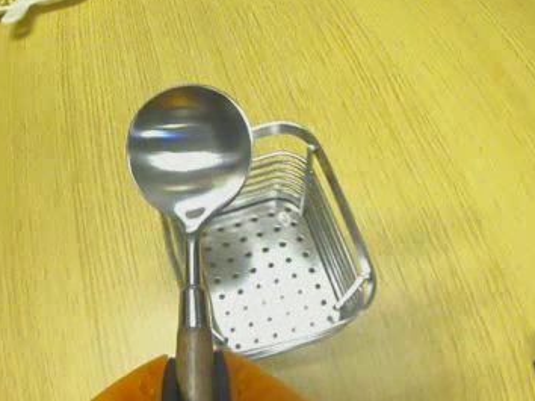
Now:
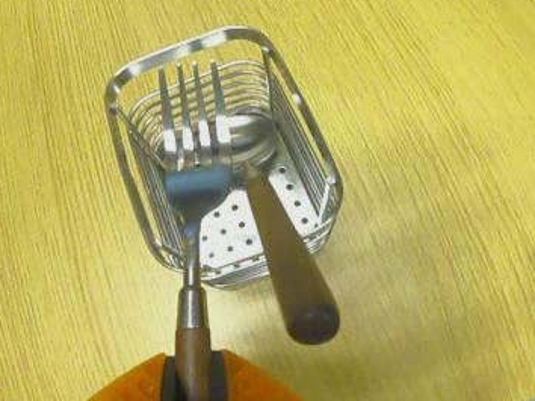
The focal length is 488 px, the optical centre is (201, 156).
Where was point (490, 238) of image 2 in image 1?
[492, 322]
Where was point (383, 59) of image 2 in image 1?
[405, 148]
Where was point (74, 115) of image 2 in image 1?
[104, 181]
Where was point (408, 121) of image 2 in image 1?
[424, 210]
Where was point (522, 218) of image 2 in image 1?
[522, 304]
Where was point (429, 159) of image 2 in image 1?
[441, 247]
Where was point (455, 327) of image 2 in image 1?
out of view
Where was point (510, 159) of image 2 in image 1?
[515, 249]
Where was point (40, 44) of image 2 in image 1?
[73, 104]
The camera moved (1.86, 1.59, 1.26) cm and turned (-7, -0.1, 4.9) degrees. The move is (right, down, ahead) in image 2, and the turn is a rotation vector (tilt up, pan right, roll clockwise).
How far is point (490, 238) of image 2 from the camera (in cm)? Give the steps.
In image 1: (492, 322)
Lens distortion: too large to triangulate
Depth by eye ~ 23.4 cm
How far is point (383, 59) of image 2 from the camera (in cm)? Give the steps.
In image 1: (405, 148)
Lens distortion: too large to triangulate
Depth by eye ~ 29.2 cm
